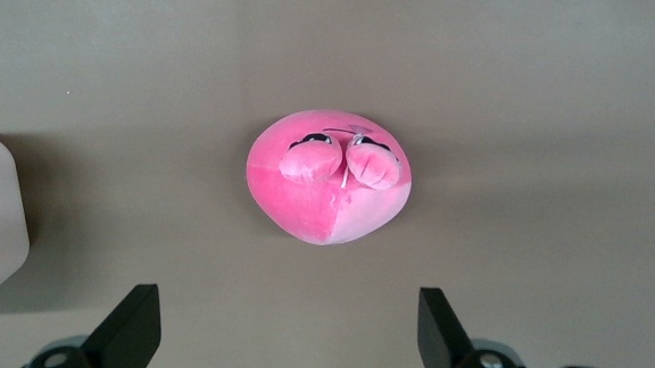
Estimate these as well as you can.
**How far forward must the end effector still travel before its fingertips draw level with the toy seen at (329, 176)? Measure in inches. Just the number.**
10.1

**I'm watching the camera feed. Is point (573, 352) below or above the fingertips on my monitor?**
below

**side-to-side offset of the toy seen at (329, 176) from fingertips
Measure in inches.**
right 0.7

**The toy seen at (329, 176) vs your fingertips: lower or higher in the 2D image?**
higher

